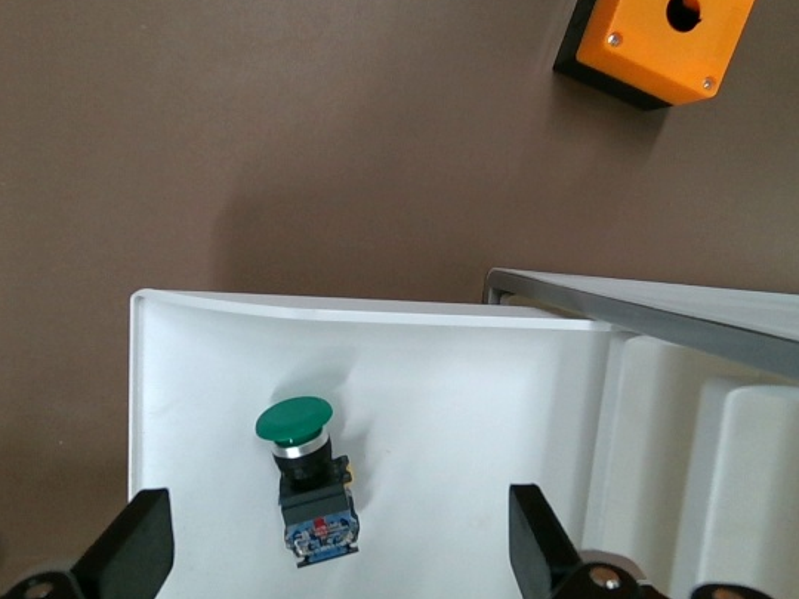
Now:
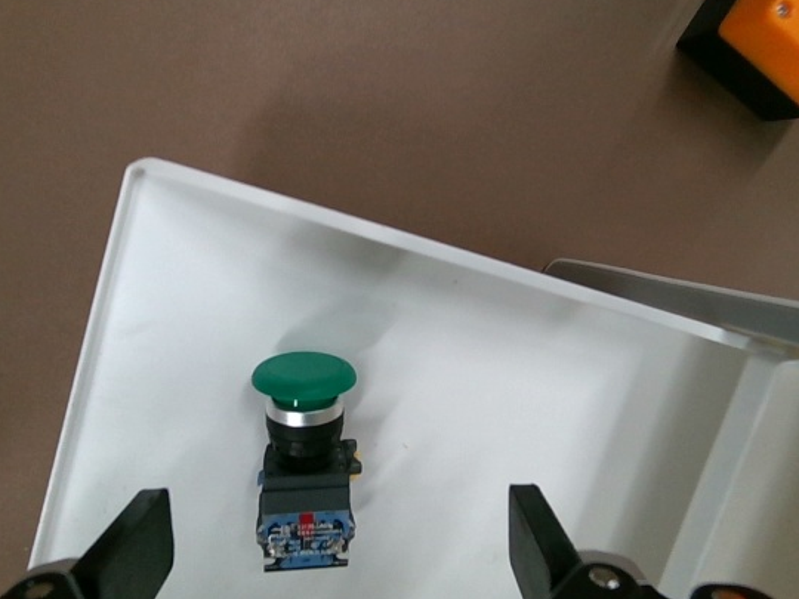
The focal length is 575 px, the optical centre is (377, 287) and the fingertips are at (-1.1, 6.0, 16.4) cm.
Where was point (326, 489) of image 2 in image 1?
[328, 497]
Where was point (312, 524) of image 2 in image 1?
[324, 525]
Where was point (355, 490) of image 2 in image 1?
[357, 493]
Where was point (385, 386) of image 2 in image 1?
[361, 410]
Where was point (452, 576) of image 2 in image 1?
[447, 543]
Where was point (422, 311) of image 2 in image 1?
[376, 349]
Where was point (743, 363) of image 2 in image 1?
[609, 342]
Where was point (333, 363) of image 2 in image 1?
[313, 404]
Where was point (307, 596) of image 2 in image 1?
[333, 579]
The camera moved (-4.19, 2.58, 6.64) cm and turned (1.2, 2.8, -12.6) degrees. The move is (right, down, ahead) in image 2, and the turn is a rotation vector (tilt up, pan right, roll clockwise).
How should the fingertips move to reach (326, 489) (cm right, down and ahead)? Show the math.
Same point in image 1: (328, 497)
Lens distortion: small
Corrected for the turn = (328, 497) rotated by (-1.2, -2.8, 12.6) degrees = (253, 493)
Parallax in x = 253 - 326 = -73 px
Pixels from centre = 253 - 377 = -124 px
Depth = (focal length * move right - pixels from centre * move ahead) / parallax = (575 * (-4.19) - (-124) * 6.64) / (-73) = (-2409.25 - (-823.36)) / (-73) = -1585.89 / (-73) = 21.7 cm
Right of the camera = (x - centre x) * depth / focal length = (326 - 377) * 21.7 / 575 = -1.9 cm
Down from the camera = (y - centre y) * depth / focal length = (489 - 287) * 21.7 / 575 = 7.6 cm
From the fingertips = (right, down, depth) - fingertips = (-1.9, 7.6, 21.7) - (-1.1, 6.0, 16.4) = (-0.8, 1.6, 5.3) cm
Is that point where the fingertips would close? no
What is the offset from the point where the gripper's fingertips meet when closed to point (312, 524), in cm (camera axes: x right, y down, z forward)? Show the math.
Same point in image 1: (324, 525)
Lens distortion: small
Corrected for the turn = (324, 525) rotated by (-1.2, -2.8, 12.6) degrees = (242, 520)
Parallax in x = 242 - 312 = -70 px
Pixels from centre = 242 - 377 = -135 px
Depth = (focal length * move right - pixels from centre * move ahead) / parallax = (575 * (-4.19) - (-135) * 6.64) / (-70) = (-2409.25 - (-896.4)) / (-70) = -1512.85 / (-70) = 21.6 cm
Right of the camera = (x - centre x) * depth / focal length = (312 - 377) * 21.6 / 575 = -2.4 cm
Down from the camera = (y - centre y) * depth / focal length = (524 - 287) * 21.6 / 575 = 8.9 cm
From the fingertips = (right, down, depth) - fingertips = (-2.4, 8.9, 21.6) - (-1.1, 6.0, 16.4) = (-1.3, 2.9, 5.2) cm
Is that point where the fingertips would close? no
